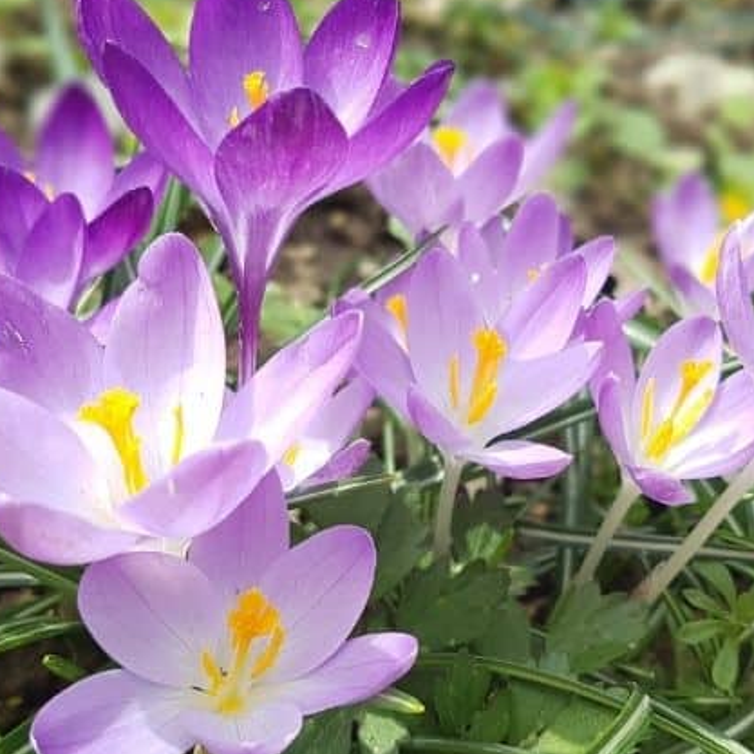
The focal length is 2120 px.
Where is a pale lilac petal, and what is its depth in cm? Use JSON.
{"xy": [109, 727], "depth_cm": 25.1}
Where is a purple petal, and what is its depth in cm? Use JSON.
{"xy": [355, 46], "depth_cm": 27.7}
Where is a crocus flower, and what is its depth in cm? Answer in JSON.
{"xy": [122, 413], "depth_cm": 25.5}
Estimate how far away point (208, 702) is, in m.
0.258
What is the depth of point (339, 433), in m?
0.264
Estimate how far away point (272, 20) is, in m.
0.281
